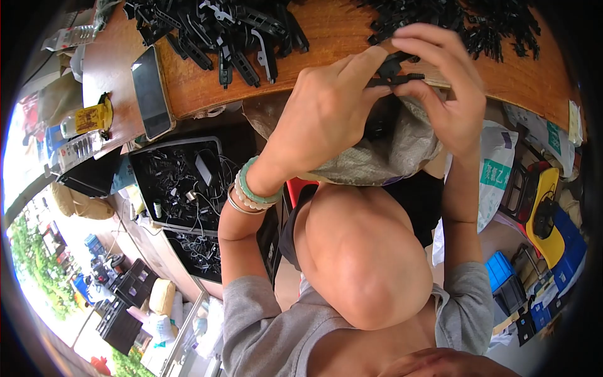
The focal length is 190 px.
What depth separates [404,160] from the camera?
11.68 inches

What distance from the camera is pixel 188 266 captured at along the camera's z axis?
1.003 m

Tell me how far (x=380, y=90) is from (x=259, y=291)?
0.253 m

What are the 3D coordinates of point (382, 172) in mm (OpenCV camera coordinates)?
(132, -23, 284)

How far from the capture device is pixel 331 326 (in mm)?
143

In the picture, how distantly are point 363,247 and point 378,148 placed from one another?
0.303 meters

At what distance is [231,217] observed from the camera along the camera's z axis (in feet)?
0.786

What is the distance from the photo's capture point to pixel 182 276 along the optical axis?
1.801m

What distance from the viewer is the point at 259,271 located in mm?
242

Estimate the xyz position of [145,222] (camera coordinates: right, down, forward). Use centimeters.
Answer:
(-101.0, 23.1, 96.3)

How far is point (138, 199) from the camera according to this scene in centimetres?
89.6

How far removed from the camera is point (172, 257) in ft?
5.357

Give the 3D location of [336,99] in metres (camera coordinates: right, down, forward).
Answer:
(0.023, -0.054, 0.108)

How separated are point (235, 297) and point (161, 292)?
257.4 cm

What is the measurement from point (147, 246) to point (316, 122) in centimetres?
233.7

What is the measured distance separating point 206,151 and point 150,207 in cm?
54.3

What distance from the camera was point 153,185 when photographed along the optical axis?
30.04 inches
